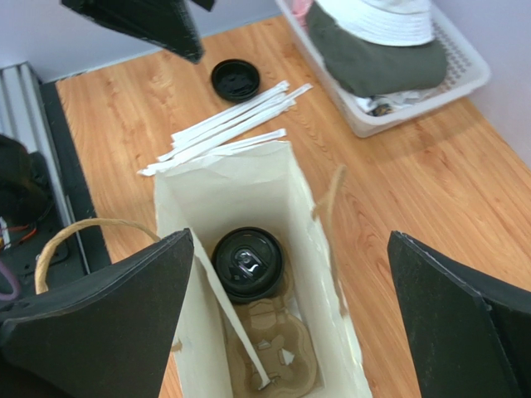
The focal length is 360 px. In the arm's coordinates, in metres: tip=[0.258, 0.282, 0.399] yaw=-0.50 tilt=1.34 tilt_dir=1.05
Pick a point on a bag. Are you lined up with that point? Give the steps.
Bag: pixel (223, 194)
Spot straight below the gripper: (269, 330)
Gap right in the image ≈ -0.052 m
Gap up in the image ≈ 0.108 m
Image right, in the arm's axes = (cos(yaw), sin(yaw)) = (cos(-0.50), sin(-0.50)) = (0.878, -0.479)
Image up, in the arm's axes = (-sin(yaw), cos(yaw)) = (0.479, 0.878)
Move = gap right × image right + gap up × image up = -0.052 × (0.878, -0.479) + 0.108 × (0.479, 0.878) = (0.006, 0.120) m
Target = tip + move = (0.258, 0.282) + (0.006, 0.120) = (0.264, 0.402) m
Distance to move = √(0.006² + 0.120²) = 0.120 m
Lined up (within 0.02 m)? 0.120 ≥ 0.02, so no
